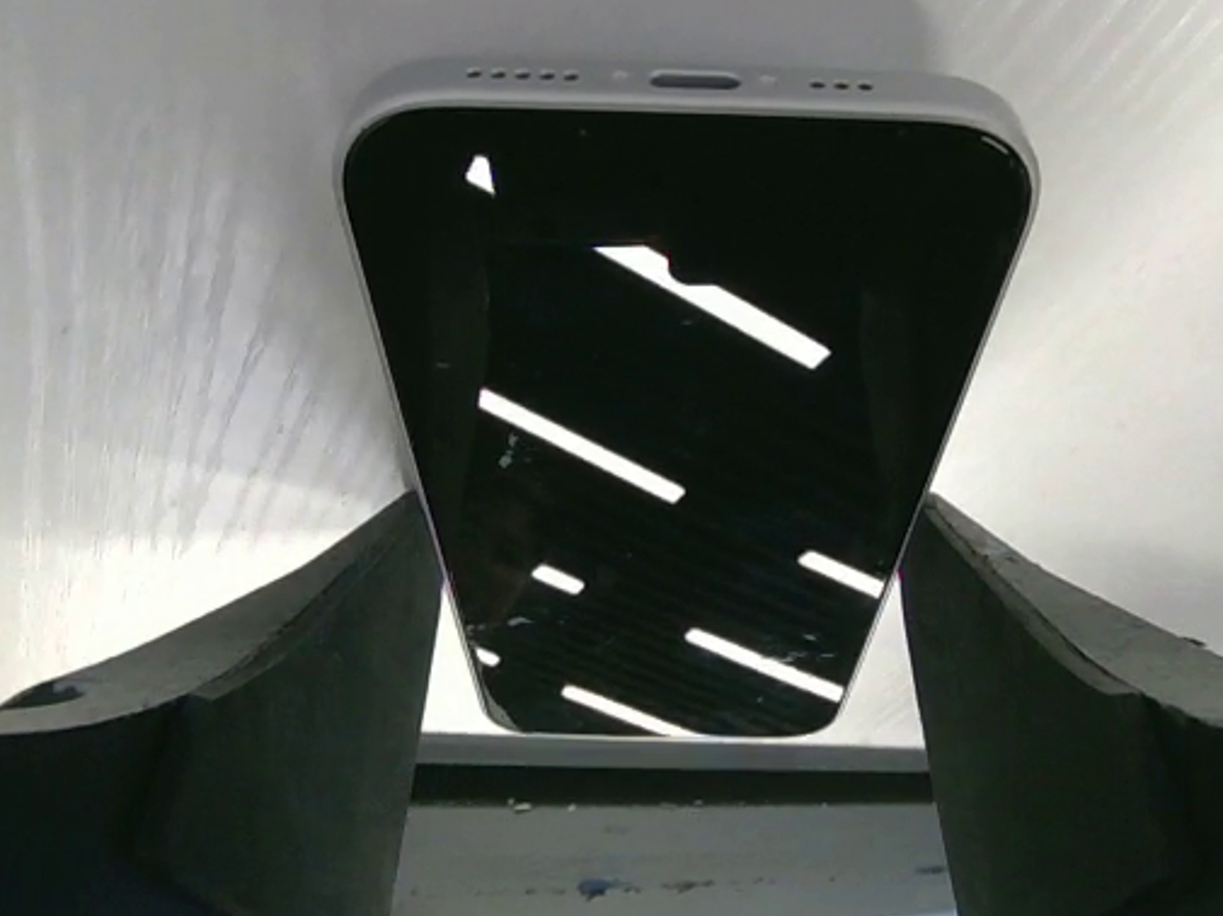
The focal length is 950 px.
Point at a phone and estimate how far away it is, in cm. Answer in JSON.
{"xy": [684, 306], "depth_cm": 10.1}
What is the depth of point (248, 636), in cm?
8.9
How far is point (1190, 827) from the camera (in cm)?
6.2
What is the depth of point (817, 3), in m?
0.09
